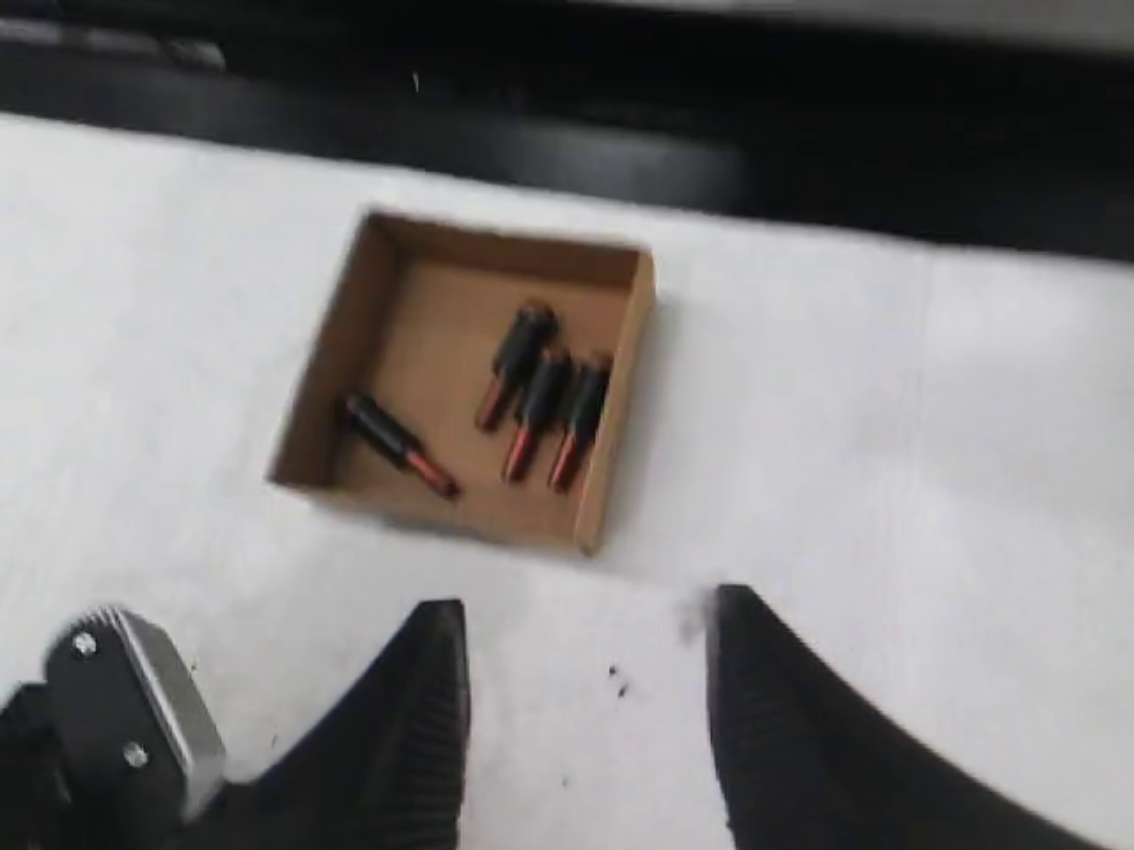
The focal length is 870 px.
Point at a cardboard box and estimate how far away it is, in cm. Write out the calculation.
Location: (427, 326)
Opposite edges: (318, 339), (627, 409)
Apparent size = sqrt((627 - 318)**2 + (409 - 339)**2) = 317 px
Physical size ~ 14.9 cm
Distance = focal length * physical size / apparent size = 870 * 14.9 / 317 = 40.9 cm
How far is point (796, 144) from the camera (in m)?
0.443
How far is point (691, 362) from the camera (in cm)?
40.7
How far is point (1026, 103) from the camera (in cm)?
42.5
